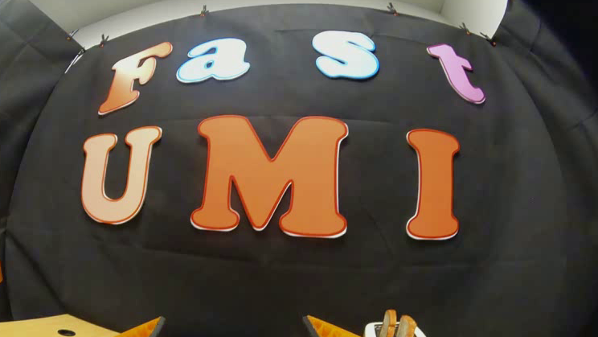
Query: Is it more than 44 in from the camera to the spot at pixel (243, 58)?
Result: No.
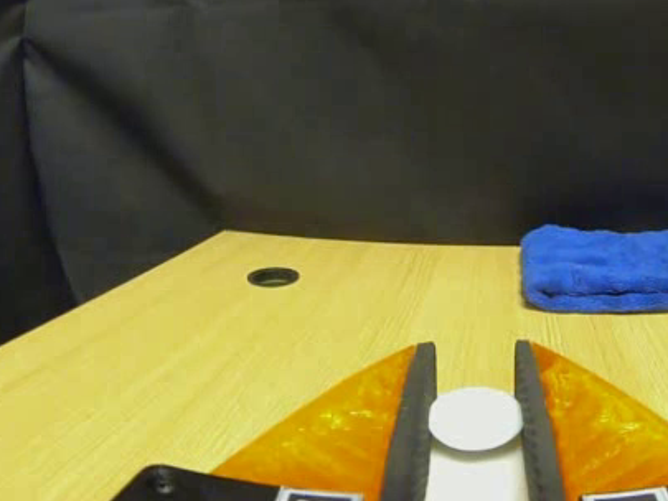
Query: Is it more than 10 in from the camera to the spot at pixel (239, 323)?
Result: Yes.
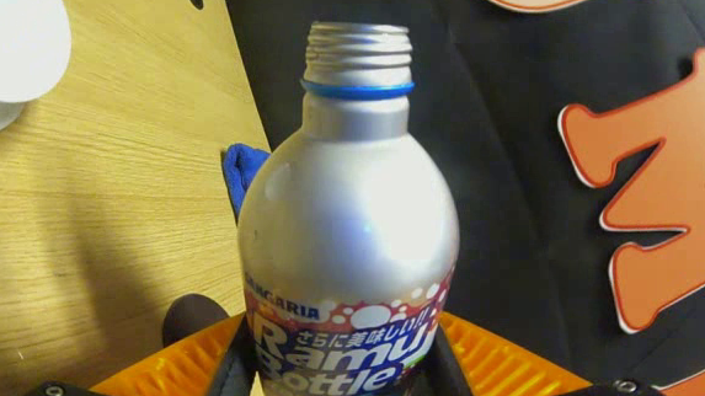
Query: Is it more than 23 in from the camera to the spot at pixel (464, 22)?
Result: No.
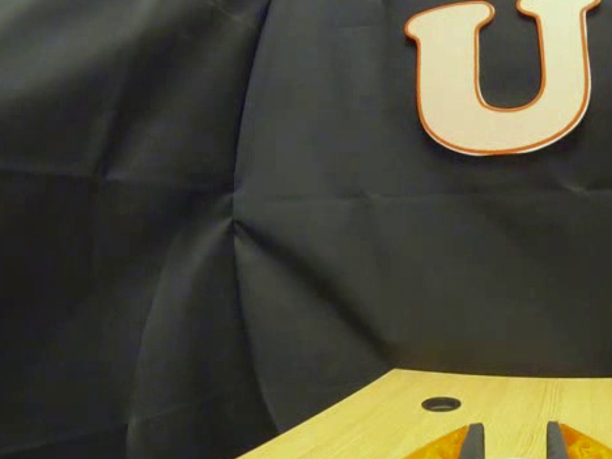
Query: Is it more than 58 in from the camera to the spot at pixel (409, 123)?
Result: No.
